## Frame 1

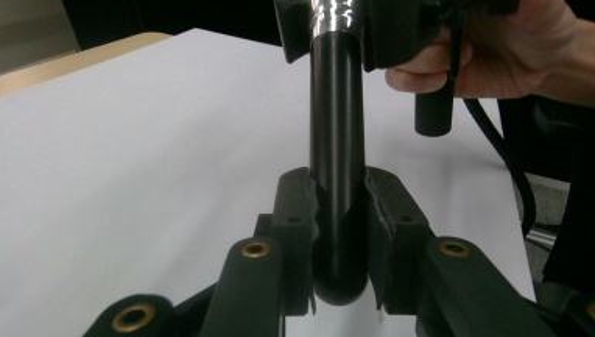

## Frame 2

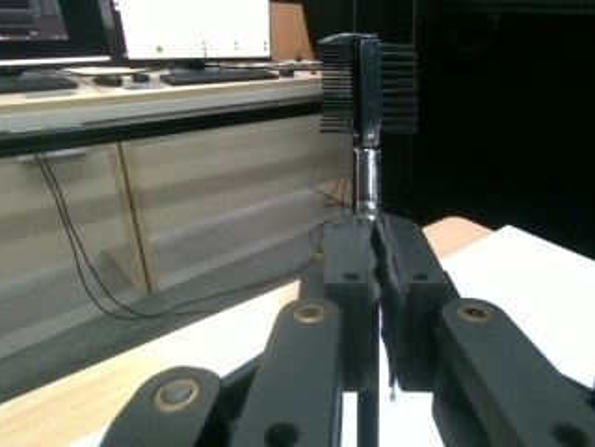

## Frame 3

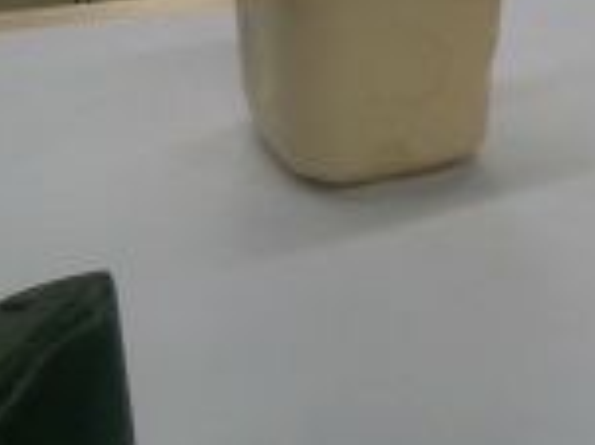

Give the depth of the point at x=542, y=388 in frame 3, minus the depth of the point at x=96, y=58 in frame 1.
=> -27.0 centimeters
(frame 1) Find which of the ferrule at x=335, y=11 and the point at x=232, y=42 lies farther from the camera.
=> the point at x=232, y=42
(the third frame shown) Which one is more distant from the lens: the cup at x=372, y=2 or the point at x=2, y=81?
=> the point at x=2, y=81
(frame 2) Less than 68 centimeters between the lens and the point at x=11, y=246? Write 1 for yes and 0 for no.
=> 0
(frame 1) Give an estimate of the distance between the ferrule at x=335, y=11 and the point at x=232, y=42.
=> 48.8 centimeters
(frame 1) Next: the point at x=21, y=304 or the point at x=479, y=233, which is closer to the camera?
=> the point at x=21, y=304
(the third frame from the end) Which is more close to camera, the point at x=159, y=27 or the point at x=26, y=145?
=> the point at x=26, y=145
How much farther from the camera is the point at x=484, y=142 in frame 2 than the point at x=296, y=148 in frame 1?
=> 96.4 centimeters
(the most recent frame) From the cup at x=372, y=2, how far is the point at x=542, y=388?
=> 13.2 centimeters
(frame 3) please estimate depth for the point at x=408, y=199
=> 31.1 centimeters
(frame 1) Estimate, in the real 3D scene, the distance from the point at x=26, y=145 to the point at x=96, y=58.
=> 25.9 centimeters
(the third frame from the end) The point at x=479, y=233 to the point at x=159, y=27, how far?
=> 137.8 centimeters
